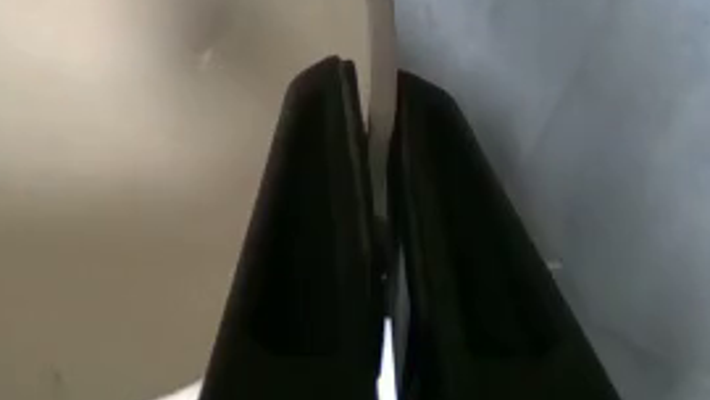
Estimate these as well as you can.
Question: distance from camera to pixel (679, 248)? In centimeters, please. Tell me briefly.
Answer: In this image, the depth of pixel (679, 248) is roughly 63.3cm.

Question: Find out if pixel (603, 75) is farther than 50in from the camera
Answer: No

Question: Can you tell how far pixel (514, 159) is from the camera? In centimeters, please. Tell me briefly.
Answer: From the lens, pixel (514, 159) is about 64.8cm away.

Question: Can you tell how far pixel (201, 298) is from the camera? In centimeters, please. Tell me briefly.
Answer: The depth of pixel (201, 298) is 18.0cm.

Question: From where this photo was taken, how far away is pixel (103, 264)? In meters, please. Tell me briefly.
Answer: Seen from the camera, pixel (103, 264) lies at a depth of 0.195m.

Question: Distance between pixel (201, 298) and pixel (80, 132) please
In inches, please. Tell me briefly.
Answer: Straight-line distance, pixel (201, 298) to pixel (80, 132): 2.3in.

